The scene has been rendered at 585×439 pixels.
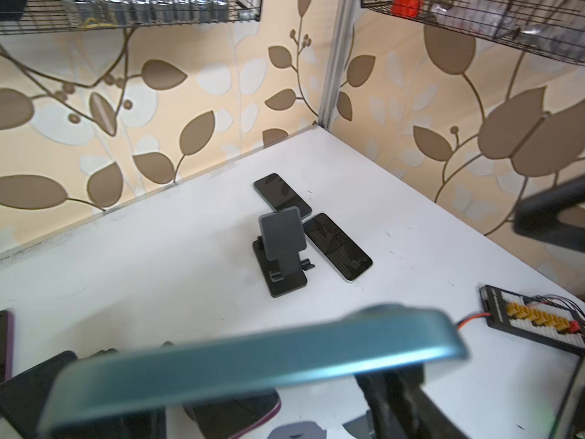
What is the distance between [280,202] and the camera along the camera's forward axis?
1.800ft

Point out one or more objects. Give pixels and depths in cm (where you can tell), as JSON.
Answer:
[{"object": "phone", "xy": [257, 360]}, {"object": "black folding stand", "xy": [282, 250], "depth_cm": 38.2}]

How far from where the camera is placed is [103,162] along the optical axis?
1.509 ft

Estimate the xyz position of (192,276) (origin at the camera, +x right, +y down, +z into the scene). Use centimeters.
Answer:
(-18.0, 9.5, 42.4)

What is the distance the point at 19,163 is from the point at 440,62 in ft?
2.721

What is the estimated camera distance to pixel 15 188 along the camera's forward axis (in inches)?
15.27

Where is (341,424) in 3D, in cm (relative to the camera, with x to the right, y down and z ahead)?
(6.1, 24.5, 32.0)

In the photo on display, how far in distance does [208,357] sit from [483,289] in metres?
0.543

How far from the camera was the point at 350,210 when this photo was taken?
566 millimetres

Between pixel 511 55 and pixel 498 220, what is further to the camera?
pixel 498 220

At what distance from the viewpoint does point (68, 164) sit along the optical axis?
1.387ft

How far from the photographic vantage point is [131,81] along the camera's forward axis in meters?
0.418

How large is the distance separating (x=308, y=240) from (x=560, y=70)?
19.39 inches

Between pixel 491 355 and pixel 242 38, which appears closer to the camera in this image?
pixel 491 355

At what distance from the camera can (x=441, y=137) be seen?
23.99 inches

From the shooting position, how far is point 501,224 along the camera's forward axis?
0.591m

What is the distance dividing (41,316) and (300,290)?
0.413 metres

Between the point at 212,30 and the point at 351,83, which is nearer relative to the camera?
the point at 212,30
